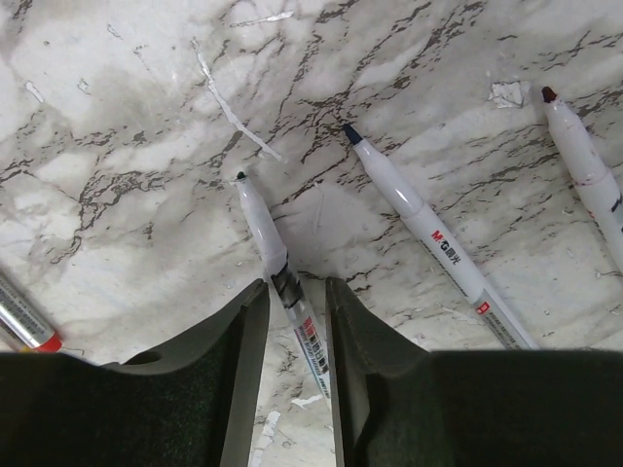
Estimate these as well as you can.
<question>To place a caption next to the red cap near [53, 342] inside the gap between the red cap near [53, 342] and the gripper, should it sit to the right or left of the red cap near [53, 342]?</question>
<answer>right</answer>
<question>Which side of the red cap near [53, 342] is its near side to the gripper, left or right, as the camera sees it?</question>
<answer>right</answer>
